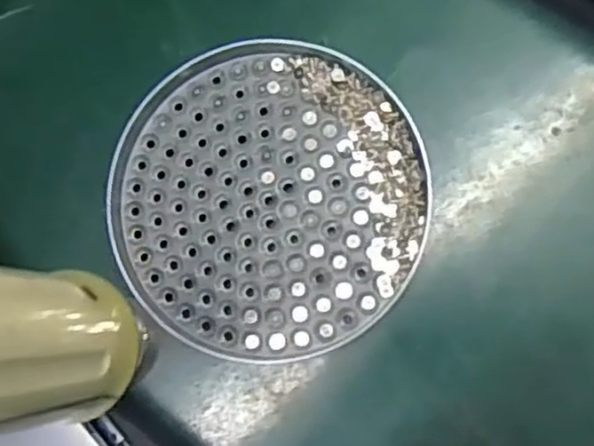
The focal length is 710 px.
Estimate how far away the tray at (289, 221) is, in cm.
26.3
